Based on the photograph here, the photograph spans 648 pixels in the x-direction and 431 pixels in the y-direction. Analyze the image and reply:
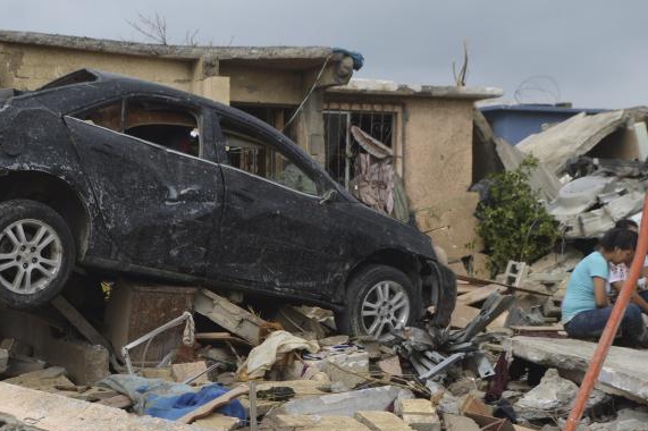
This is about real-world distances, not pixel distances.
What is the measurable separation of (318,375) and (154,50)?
5596mm

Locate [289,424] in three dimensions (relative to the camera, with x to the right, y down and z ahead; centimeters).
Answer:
(-20, 124, 620)

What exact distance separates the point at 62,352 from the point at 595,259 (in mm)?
4209

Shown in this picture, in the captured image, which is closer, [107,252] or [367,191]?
[107,252]

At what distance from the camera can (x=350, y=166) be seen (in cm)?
1531

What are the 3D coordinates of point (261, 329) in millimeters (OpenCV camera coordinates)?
(-509, 930, 8565)

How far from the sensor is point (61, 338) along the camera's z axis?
8.31 metres

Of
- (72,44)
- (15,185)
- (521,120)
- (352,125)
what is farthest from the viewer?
(521,120)

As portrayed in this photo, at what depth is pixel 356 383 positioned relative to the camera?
7692 mm

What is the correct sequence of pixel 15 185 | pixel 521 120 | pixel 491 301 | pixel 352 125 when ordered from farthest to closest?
pixel 521 120 → pixel 352 125 → pixel 491 301 → pixel 15 185

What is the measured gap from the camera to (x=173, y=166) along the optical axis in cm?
809

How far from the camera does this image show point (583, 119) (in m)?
19.0

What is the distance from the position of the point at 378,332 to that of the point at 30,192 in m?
3.27

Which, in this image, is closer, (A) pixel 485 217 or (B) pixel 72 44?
(B) pixel 72 44

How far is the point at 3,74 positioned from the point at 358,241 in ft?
15.1

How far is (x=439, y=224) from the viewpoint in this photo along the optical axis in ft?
51.4

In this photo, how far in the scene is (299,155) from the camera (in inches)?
355

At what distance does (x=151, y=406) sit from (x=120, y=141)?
2.16m

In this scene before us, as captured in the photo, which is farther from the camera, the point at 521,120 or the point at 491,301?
the point at 521,120

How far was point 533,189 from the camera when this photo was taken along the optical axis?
1687 cm

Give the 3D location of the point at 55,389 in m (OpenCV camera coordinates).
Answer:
(-1.86, 1.20, 7.26)

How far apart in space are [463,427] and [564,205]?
10.7 meters

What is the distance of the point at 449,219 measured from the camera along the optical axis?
51.7 feet
